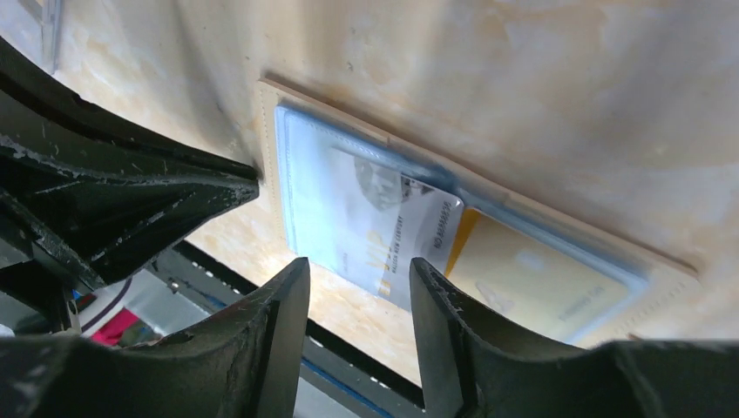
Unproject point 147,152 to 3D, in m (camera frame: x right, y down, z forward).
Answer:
(-0.086, -0.023, 0.146)

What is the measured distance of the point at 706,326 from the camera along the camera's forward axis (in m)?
0.116

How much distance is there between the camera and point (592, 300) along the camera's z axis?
0.130 m

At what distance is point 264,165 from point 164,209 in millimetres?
50

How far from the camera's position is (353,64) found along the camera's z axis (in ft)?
0.399

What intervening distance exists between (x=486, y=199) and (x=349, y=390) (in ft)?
0.997

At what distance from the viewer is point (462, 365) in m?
0.074

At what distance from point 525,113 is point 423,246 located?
65 millimetres

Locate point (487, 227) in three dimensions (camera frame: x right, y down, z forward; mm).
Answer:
(40, 6, 129)

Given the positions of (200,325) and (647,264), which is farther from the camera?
(647,264)

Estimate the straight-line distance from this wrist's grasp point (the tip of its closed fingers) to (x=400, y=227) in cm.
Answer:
2.1

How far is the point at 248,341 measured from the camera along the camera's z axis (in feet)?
0.237

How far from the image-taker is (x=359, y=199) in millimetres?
153

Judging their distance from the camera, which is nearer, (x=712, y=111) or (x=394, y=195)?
(x=712, y=111)

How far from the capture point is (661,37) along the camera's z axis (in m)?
0.078

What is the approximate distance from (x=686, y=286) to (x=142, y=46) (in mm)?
234

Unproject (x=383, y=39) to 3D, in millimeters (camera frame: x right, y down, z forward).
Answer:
(4, -51, 110)

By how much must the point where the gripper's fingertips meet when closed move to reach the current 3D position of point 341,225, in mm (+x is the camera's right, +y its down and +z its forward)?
(-9, -14, 23)

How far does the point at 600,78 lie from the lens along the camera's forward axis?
88 mm

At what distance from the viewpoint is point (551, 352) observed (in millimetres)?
62

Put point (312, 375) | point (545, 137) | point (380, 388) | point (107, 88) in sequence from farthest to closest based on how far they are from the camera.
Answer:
point (312, 375), point (380, 388), point (107, 88), point (545, 137)

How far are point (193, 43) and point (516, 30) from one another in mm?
130

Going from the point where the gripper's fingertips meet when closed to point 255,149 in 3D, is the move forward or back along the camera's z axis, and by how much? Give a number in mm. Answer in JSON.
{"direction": "forward", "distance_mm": 34}

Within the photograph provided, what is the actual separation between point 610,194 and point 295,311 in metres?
0.099

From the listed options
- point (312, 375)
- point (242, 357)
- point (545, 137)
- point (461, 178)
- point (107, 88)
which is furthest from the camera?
point (312, 375)

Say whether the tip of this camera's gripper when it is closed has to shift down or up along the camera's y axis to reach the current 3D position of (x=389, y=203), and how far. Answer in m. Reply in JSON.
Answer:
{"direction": "up", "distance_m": 0.024}

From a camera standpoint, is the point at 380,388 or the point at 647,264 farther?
the point at 380,388
